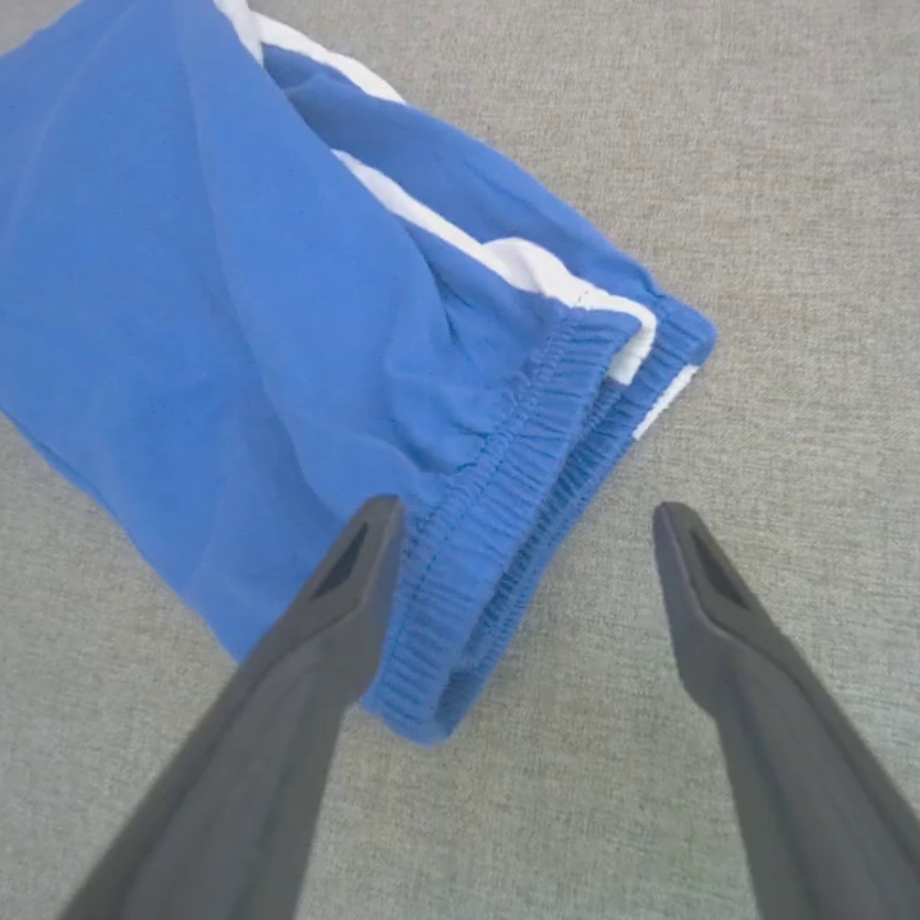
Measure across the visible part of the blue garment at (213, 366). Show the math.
Physical size ≈ 13.2 cm
Edges: (113, 516), (396, 97)
Apparent size = sqrt((396 - 113)^2 + (516 - 97)^2) = 506 px
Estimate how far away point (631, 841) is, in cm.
14.1
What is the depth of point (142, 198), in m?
0.176
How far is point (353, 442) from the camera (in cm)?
13.2
